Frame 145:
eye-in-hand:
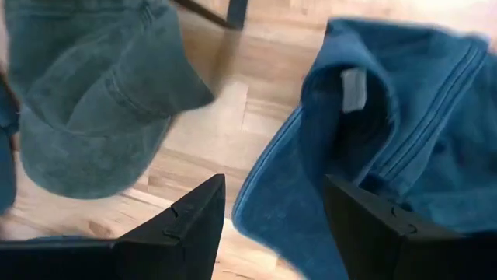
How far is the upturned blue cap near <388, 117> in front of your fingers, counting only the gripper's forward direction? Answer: About 5.4 centimeters.
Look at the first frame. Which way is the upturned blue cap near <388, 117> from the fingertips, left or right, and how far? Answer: Around 7.3 centimeters right.
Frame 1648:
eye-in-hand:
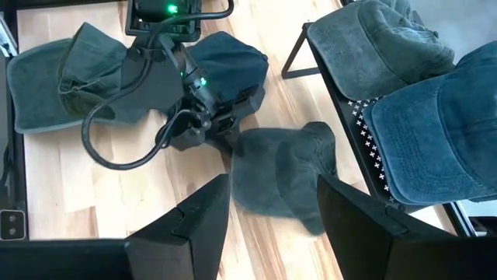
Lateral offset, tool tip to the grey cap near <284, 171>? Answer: I'd say 4.1 centimeters right.
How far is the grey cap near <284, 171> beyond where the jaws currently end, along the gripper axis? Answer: Still 28.6 centimeters.
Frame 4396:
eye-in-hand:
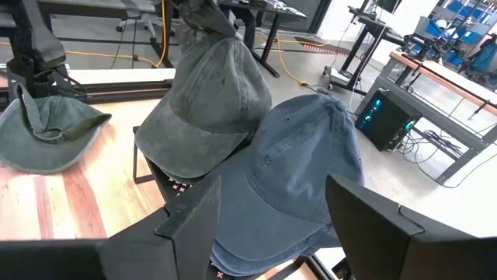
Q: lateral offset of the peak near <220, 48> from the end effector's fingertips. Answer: About 5.8 centimeters left.
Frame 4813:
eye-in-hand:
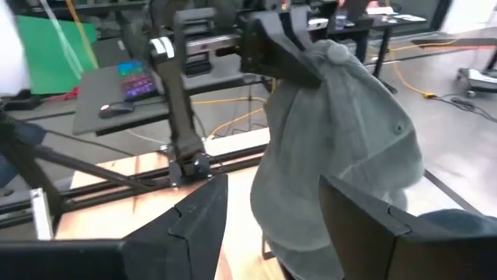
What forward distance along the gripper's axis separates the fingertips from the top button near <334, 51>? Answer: About 11.8 centimeters.
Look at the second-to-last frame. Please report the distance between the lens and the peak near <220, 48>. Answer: The depth is 36.3 centimeters.
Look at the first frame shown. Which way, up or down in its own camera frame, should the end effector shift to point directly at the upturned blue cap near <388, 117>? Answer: It has to go up to point at the upturned blue cap near <388, 117>.
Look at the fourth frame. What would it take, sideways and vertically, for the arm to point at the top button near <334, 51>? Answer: The offset is 5.4 centimeters right and 5.2 centimeters up.
